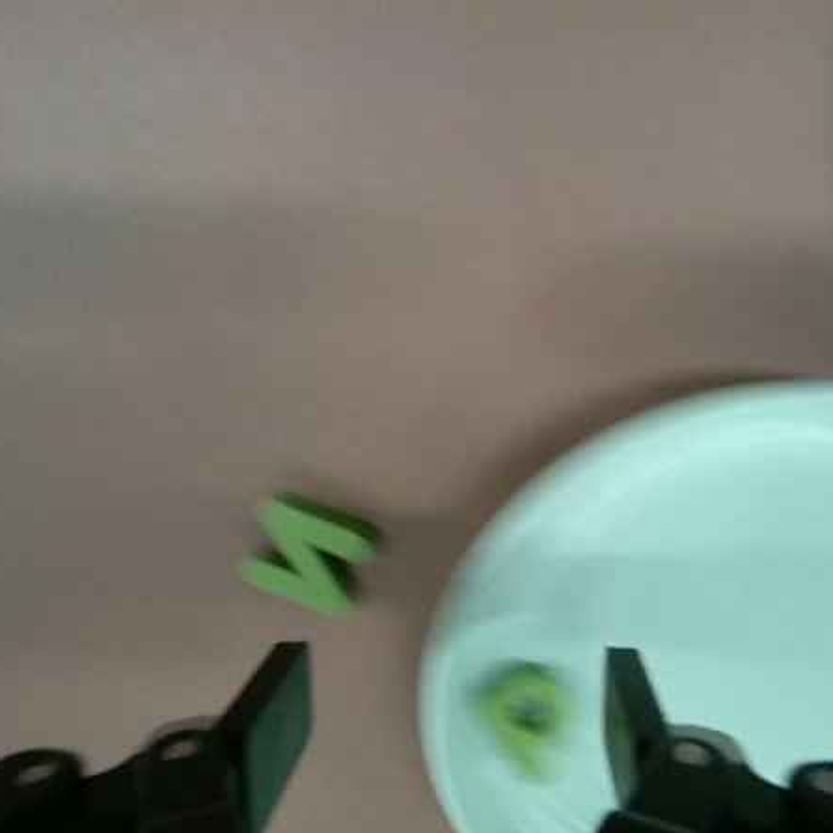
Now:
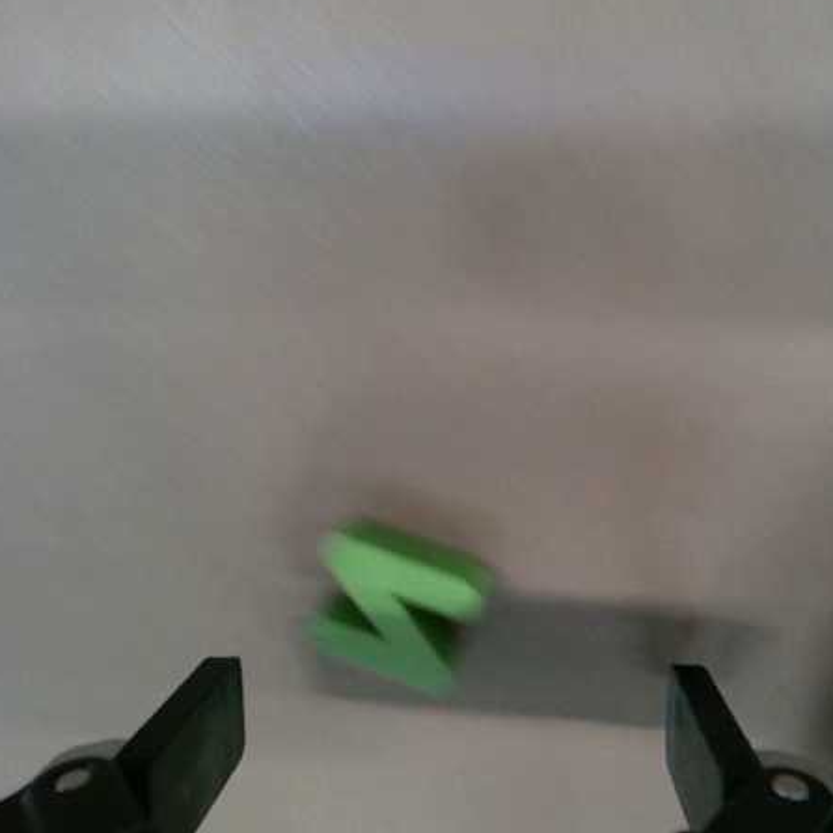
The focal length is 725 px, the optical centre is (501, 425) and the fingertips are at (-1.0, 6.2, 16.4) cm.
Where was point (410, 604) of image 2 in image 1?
[320, 551]
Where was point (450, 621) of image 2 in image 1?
[346, 562]
